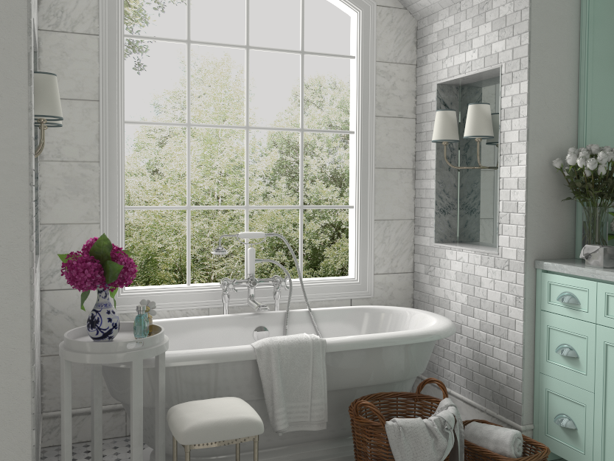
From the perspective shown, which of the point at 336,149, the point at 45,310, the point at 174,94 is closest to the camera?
the point at 45,310

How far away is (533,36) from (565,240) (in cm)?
116

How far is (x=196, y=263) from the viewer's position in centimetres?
934

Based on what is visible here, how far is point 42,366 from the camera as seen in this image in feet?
12.8

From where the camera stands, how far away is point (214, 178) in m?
9.35

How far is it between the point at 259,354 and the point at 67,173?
1.65 m

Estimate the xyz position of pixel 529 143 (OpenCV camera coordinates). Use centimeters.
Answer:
(123, -48, 357)

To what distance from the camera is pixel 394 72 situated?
459 cm

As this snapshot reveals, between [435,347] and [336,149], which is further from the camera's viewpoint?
[336,149]

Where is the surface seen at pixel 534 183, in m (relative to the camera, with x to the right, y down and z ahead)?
(1.27, -0.26, 3.60)

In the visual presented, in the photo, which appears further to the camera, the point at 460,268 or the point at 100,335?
the point at 460,268

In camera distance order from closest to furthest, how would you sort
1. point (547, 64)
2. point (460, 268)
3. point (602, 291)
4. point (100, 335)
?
point (100, 335) → point (602, 291) → point (547, 64) → point (460, 268)

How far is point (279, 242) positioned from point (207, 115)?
212cm

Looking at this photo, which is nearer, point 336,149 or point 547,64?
point 547,64

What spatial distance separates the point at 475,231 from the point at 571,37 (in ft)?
4.47

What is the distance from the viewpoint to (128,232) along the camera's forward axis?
898 centimetres

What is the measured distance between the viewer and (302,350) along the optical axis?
3.23 metres

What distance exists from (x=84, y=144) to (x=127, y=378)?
1.49 metres

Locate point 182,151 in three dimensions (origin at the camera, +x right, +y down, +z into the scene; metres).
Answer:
(-1.74, -1.10, 9.16)

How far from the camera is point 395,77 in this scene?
4593 millimetres

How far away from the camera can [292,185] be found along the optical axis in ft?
32.1

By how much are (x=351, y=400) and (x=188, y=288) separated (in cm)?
129

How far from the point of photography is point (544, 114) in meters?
3.59
